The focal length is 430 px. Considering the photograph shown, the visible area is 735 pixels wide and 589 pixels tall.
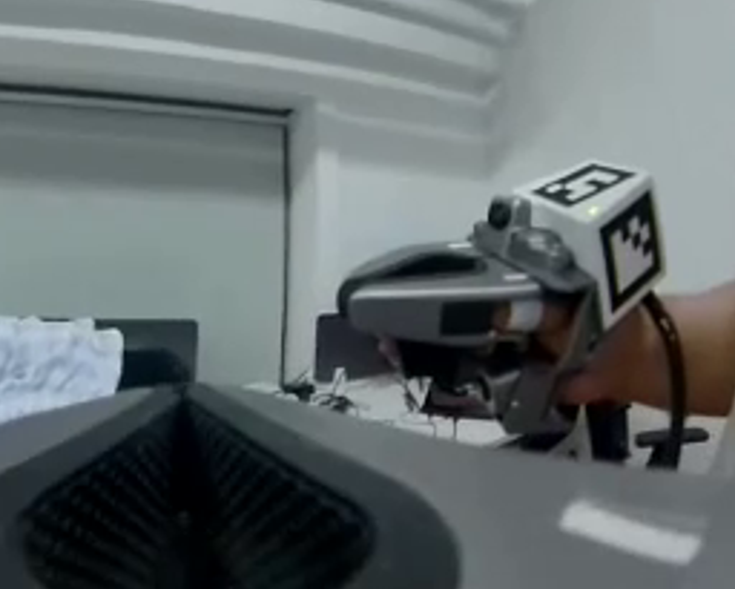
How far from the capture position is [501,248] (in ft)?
0.938

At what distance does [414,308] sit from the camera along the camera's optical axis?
9.35 inches

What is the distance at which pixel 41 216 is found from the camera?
117.1cm

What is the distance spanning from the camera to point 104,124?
1255mm

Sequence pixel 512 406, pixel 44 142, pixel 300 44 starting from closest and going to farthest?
pixel 512 406 < pixel 44 142 < pixel 300 44

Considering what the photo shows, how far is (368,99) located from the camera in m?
1.696

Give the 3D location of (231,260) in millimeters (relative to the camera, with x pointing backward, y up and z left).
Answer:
(-1619, 121, 506)

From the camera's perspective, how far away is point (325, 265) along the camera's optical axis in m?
1.619

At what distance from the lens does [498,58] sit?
1983mm

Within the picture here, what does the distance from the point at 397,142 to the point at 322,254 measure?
1.978 feet

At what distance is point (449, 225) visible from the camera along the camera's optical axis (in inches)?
80.08

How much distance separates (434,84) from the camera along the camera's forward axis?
1.929 m

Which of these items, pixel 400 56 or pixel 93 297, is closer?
pixel 93 297

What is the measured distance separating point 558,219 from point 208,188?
58.14 inches

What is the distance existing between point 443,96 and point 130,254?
1.533m

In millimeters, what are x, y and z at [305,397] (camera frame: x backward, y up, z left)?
(-1357, -314, 173)

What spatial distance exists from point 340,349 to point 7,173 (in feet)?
4.410

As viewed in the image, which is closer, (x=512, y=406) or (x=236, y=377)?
(x=512, y=406)

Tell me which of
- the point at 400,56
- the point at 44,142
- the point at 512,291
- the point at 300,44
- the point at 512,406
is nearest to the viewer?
the point at 512,291

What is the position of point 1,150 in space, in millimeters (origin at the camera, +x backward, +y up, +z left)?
(-1044, 450, 1206)

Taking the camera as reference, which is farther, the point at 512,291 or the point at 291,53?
the point at 291,53

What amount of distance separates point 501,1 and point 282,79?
2.627ft

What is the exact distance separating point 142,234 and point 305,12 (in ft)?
3.340
